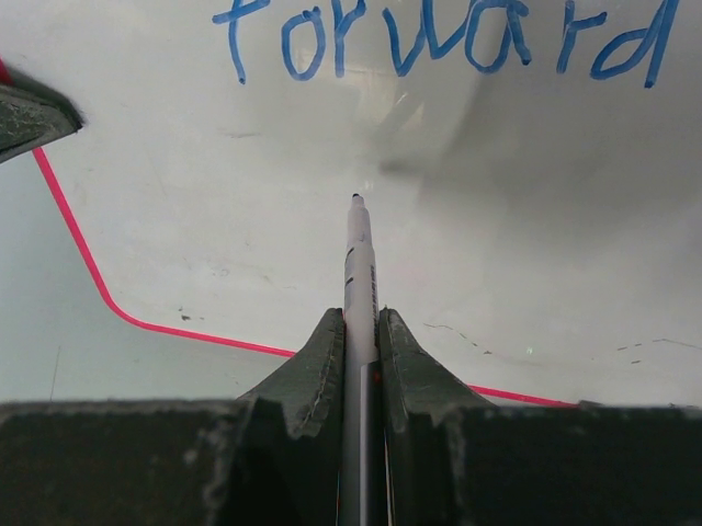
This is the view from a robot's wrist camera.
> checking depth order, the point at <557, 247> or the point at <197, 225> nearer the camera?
the point at <557, 247>
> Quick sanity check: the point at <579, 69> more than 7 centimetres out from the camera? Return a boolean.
true
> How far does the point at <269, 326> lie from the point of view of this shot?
approximately 28.6 centimetres
